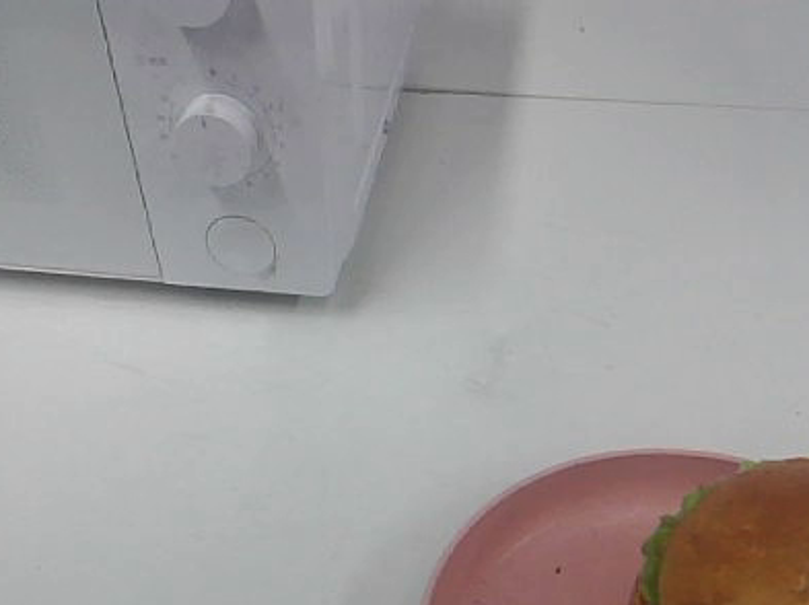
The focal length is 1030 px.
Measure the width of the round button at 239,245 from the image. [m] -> roughly 0.034 m
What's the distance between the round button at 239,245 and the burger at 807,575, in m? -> roughly 0.316 m
